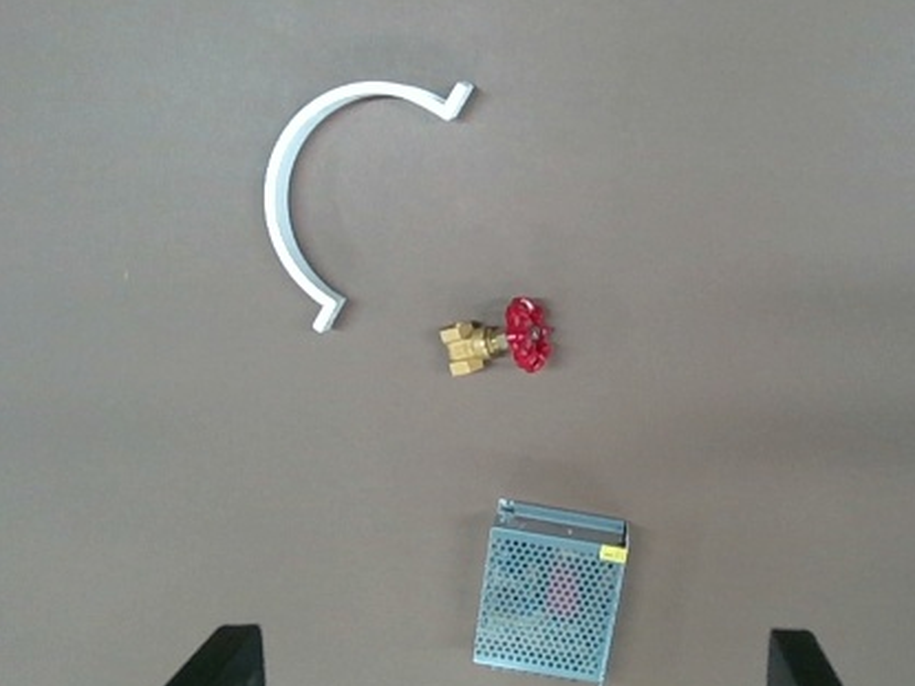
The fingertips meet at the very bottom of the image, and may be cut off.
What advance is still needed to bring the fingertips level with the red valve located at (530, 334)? About 412 mm.
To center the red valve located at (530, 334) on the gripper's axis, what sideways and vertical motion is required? 17 mm to the left / 39 mm up.
